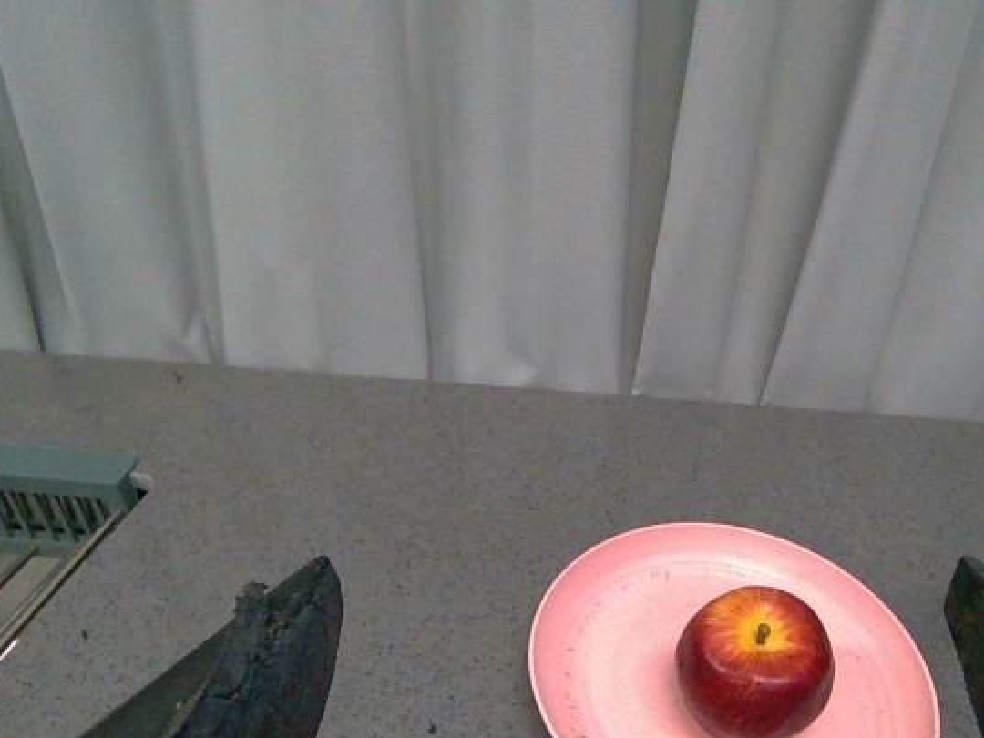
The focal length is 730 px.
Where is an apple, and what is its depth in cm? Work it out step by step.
Position in the image: (755, 655)
Edge pixels: (686, 703), (824, 628)
Size in pixels = sqrt((824 - 686)^2 + (703 - 628)^2) = 157 px
Actual size ≈ 8.0 cm
Distance = focal length * actual size / size in pixels = 730 * 8.0 / 157 = 37.2 cm
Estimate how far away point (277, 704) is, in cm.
8.0
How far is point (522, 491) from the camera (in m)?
0.583
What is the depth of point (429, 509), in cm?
55.8
